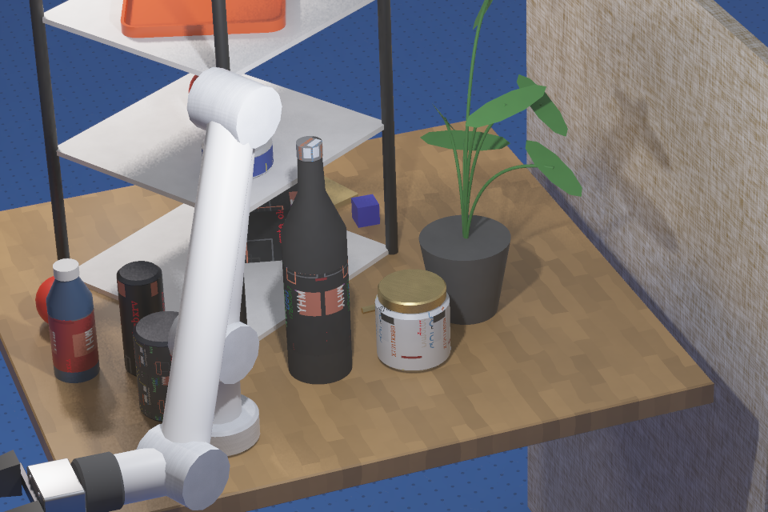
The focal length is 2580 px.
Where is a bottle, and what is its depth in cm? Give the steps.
Pixel: (72, 325)
Opposite edges: (65, 258), (78, 382)
Size in pixels = sqrt((78 - 65)^2 + (382 - 258)^2) = 125 px
Physical size: about 15.3 cm
Depth = focal length * physical size / size in pixels = 2580 * 15.3 / 125 = 315.8 cm
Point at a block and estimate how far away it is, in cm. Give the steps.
Pixel: (366, 210)
Opposite edges: (363, 196), (368, 225)
Size in pixels = sqrt((368 - 363)^2 + (225 - 196)^2) = 29 px
Physical size: about 3.8 cm
Depth = focal length * physical size / size in pixels = 2580 * 3.8 / 29 = 338.1 cm
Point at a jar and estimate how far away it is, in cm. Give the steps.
Pixel: (413, 320)
Opposite edges: (412, 269), (412, 371)
Size in pixels = 371 - 269 = 102 px
Physical size: about 12.1 cm
Depth = focal length * physical size / size in pixels = 2580 * 12.1 / 102 = 306.1 cm
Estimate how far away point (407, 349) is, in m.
3.011
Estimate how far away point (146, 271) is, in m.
2.989
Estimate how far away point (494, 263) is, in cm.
307.5
